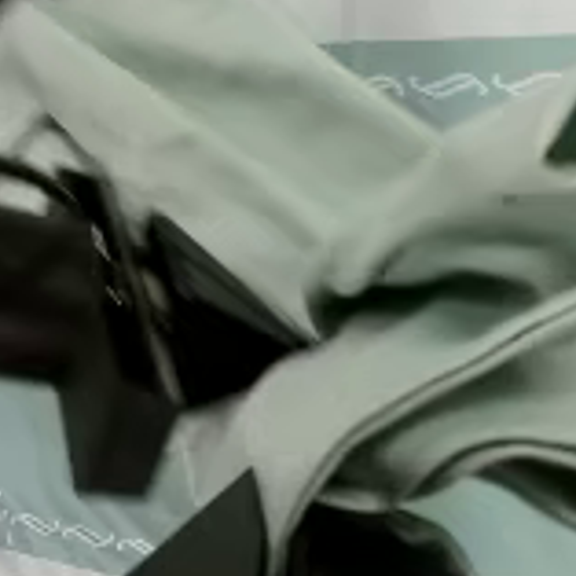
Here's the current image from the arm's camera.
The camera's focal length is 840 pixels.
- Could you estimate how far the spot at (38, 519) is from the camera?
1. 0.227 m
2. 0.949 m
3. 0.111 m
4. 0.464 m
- 4
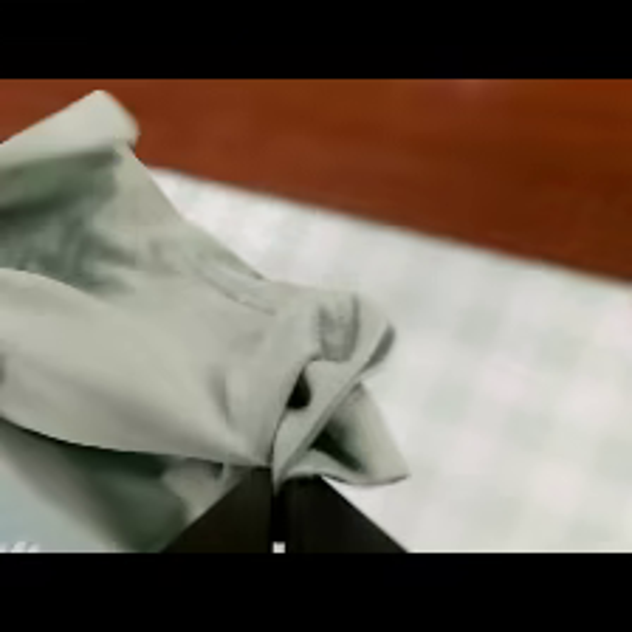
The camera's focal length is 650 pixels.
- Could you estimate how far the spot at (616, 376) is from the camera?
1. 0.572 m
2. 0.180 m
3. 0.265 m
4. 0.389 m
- 1
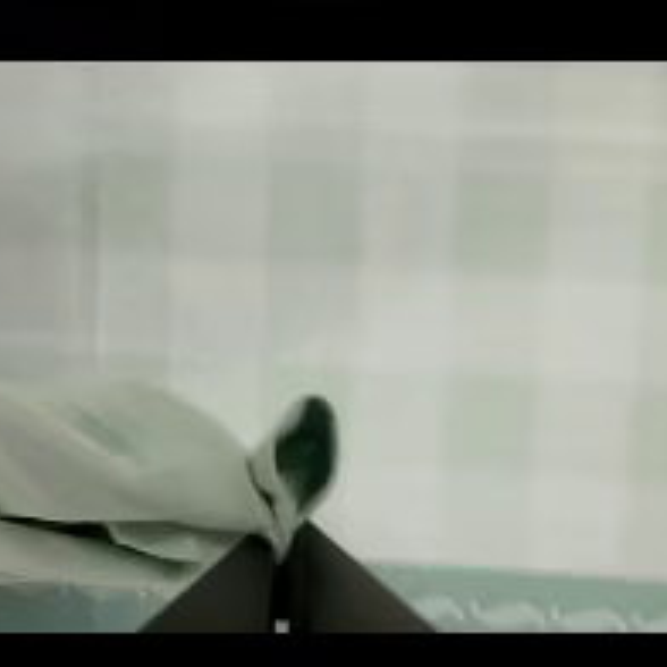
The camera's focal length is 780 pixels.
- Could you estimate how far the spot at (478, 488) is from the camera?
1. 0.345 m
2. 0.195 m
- 1
